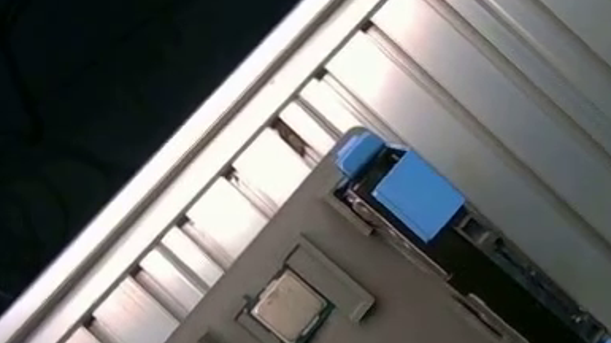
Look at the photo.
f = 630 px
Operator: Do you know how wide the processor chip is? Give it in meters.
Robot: 0.035 m.
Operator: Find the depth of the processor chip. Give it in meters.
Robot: 0.354 m.
